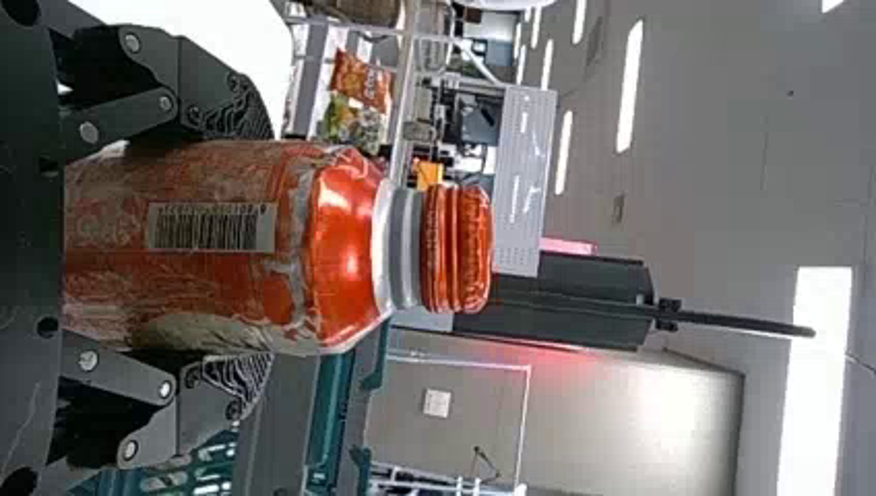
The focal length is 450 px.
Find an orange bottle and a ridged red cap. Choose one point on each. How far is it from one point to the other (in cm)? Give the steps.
Orange bottle: at (246, 244), depth ≈ 12.1 cm
Ridged red cap: at (457, 211), depth ≈ 13.4 cm
Offset across the image ≈ 5.9 cm
Depth offset = 13.4 - 12.1 = 1.3 cm
Straight-line distance = √(offset across the image² + depth offset²) = √(5.9² + 1.3²) = 6.0 cm
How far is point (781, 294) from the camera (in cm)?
209.3
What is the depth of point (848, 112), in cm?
188.1
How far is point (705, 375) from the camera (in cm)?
229.0
